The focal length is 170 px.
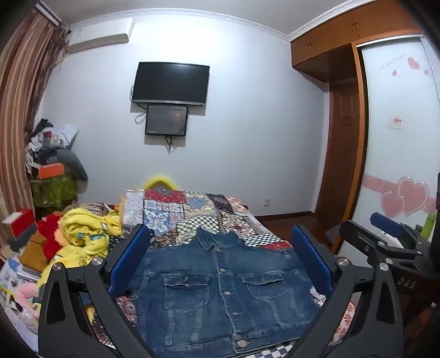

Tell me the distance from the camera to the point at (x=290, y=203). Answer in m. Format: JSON {"answer_m": 2.2}
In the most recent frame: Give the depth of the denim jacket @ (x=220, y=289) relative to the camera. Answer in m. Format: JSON {"answer_m": 0.4}
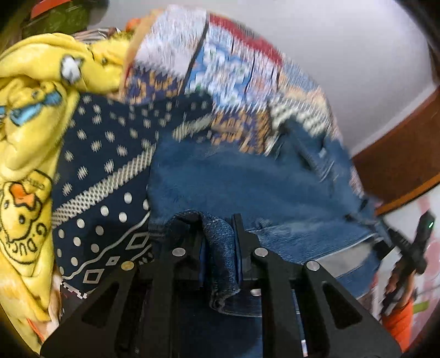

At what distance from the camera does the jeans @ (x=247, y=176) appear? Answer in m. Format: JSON {"answer_m": 0.2}
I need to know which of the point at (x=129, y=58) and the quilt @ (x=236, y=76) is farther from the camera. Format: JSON {"answer": "quilt @ (x=236, y=76)"}
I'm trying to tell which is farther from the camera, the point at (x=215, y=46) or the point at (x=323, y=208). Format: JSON {"answer": "point at (x=215, y=46)"}
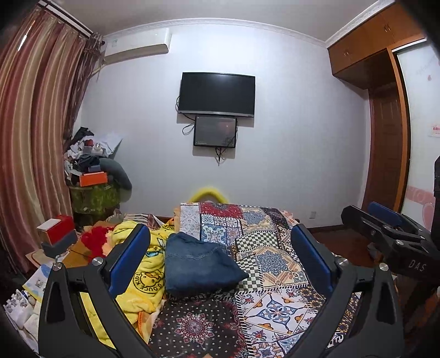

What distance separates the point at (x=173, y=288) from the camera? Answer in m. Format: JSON {"answer_m": 0.4}
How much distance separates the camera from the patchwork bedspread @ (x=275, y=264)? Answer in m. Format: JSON {"answer_m": 0.5}
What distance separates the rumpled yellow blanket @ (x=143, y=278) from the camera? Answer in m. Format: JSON {"answer_m": 0.4}
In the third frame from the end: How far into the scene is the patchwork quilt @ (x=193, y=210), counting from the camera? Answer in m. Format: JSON {"answer_m": 0.9}
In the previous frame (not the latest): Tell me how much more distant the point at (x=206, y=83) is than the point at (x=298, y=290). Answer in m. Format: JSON {"answer_m": 0.2}
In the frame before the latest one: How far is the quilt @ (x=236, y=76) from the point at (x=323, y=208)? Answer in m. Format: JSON {"answer_m": 0.3}
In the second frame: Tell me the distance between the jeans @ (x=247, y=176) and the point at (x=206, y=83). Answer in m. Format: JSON {"answer_m": 0.2}
